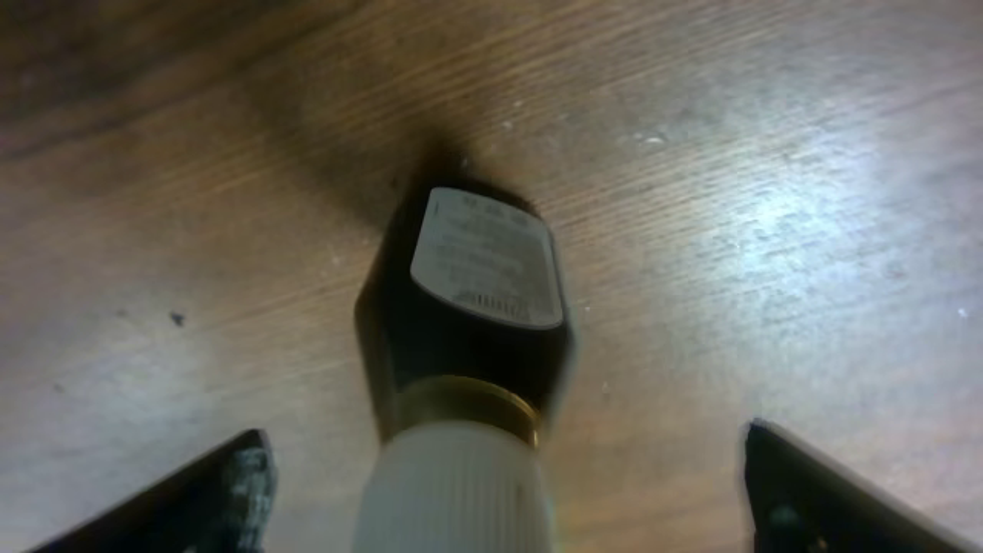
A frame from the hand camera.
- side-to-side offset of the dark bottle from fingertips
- It's 0.5 centimeters to the left.
